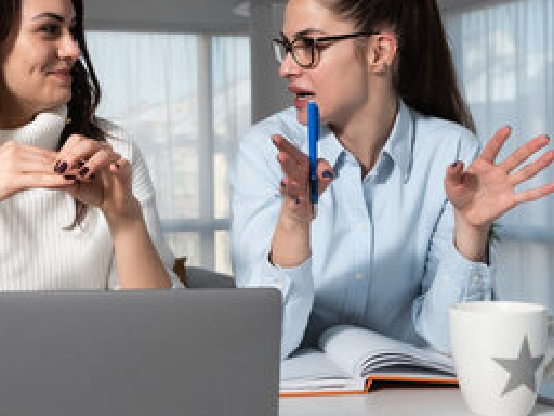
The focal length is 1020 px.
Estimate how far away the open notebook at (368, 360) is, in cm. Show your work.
Opposite edges: (281, 364), (450, 359)
True span ≈ 21.5 cm
Apparent span = sqrt((450 - 281)^2 + (364 - 359)^2) = 169 px
Distance from the camera = focal length * true span / apparent span = 1020 * 21.5 / 169 = 129.8 cm
